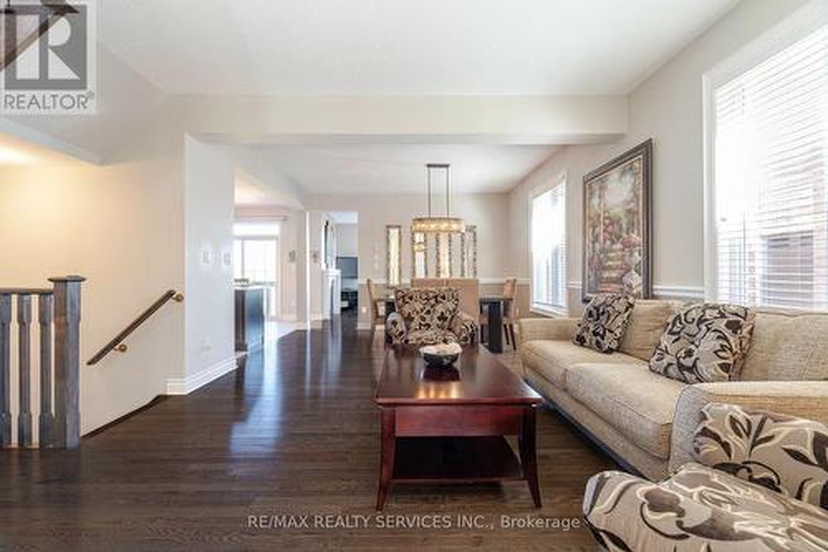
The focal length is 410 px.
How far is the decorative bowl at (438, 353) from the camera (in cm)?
244.3
